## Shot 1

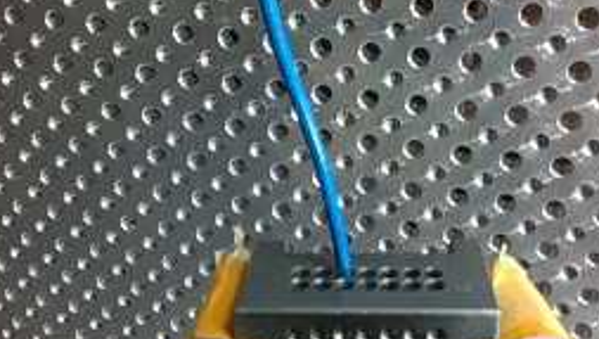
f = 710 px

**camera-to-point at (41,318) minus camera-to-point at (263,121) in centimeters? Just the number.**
10.3

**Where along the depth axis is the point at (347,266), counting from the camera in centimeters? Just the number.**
11.6

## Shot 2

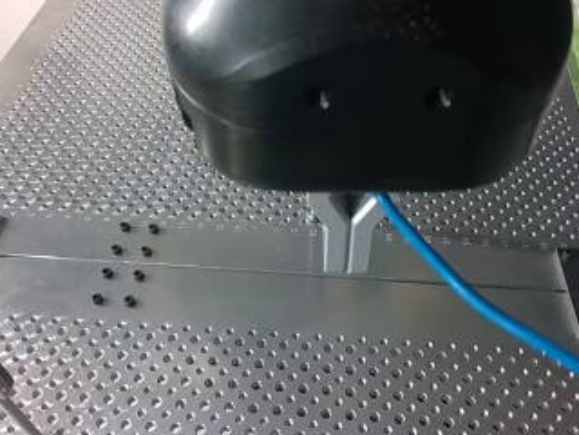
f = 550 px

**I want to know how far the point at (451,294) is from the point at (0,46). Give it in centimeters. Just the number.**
175.9

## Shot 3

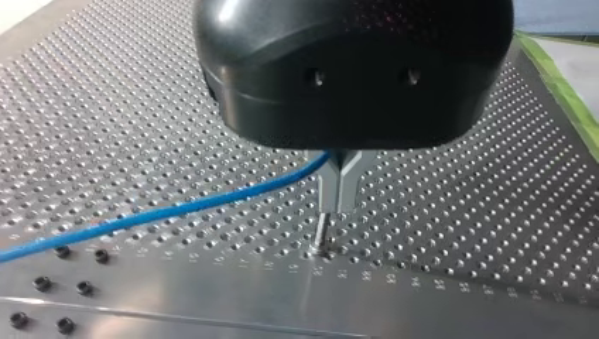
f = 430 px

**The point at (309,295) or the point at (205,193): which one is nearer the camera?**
point at (309,295)

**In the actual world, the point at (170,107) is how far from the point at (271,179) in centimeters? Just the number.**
17.1

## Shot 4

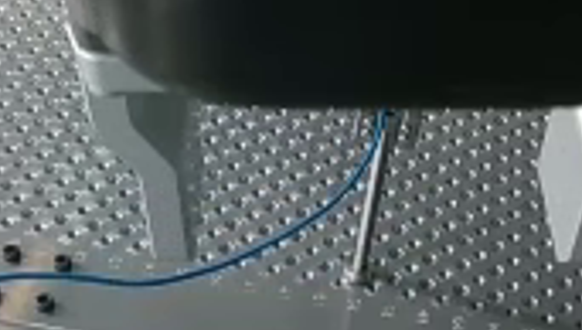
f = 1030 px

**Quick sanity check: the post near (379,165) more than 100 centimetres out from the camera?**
Nope

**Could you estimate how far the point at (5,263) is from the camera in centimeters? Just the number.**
58.7

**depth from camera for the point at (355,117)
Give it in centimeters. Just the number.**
70.4

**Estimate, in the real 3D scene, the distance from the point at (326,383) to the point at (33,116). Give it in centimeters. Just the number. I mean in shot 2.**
50.4

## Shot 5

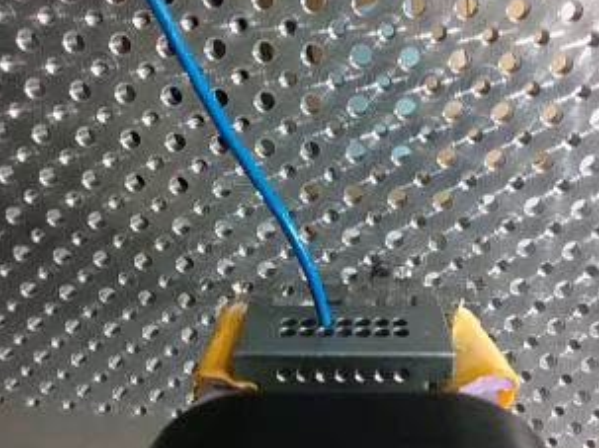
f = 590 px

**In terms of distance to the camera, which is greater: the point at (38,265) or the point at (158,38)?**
point at (38,265)

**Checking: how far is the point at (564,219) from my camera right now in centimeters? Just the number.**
26.0

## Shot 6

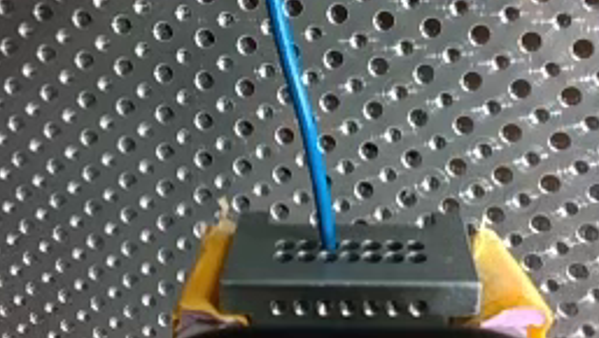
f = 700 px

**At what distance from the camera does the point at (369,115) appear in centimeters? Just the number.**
31.0

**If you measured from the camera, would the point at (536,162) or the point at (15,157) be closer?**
point at (536,162)

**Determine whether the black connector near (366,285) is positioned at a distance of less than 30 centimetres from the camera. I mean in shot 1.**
Yep

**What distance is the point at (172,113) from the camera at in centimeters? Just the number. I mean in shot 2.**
71.3

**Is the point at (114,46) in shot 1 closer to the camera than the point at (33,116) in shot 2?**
Yep

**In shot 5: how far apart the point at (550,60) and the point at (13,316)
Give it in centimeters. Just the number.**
28.5

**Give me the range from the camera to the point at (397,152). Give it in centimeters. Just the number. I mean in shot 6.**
31.2

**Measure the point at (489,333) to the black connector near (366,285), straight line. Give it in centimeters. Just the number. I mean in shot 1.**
2.1

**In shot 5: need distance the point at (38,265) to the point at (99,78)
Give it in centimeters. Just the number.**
10.2

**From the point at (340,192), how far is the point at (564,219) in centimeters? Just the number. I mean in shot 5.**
10.1

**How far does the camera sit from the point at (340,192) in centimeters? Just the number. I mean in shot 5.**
27.0

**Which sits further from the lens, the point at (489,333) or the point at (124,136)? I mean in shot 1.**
point at (124,136)

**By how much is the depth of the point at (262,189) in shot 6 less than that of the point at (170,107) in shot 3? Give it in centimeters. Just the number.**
16.0

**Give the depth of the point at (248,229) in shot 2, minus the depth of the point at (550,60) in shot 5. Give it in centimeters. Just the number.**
34.4

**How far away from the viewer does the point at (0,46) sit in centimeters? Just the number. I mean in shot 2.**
178.2

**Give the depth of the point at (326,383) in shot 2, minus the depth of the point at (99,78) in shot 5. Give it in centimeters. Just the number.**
20.0

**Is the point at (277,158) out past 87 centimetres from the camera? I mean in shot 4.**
Nope

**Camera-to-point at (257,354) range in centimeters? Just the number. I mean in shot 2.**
48.3

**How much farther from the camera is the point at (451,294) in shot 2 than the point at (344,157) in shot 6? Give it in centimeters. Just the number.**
20.4

